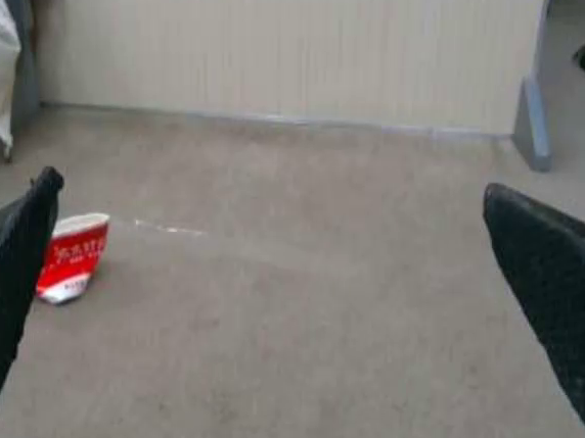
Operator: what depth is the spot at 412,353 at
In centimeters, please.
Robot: approx. 67.1 cm
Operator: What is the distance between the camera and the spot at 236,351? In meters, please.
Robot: approx. 0.661 m
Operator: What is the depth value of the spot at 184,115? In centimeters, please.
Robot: approx. 124.6 cm
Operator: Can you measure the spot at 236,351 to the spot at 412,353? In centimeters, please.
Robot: approx. 22.8 cm
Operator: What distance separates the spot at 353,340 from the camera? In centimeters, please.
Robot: approx. 68.6 cm
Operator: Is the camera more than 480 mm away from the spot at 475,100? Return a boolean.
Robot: true
